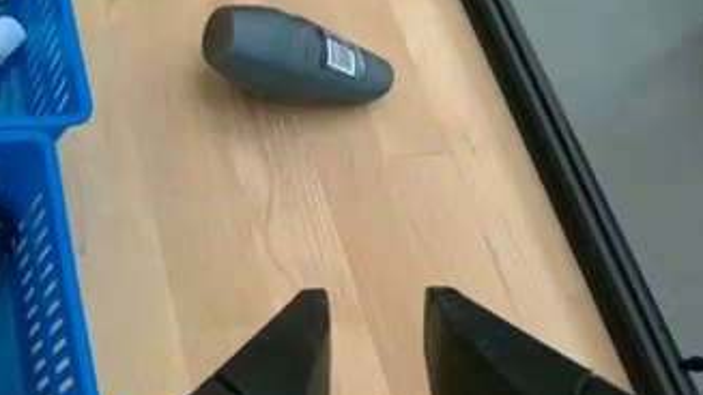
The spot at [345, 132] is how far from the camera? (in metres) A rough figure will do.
0.40 metres
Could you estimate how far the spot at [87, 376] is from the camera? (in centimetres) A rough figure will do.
22 centimetres
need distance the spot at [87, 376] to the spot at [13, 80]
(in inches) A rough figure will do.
6 inches
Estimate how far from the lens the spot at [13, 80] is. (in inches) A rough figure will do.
12 inches
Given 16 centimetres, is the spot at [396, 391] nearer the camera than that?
no
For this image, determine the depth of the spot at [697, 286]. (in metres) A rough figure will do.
1.90 metres
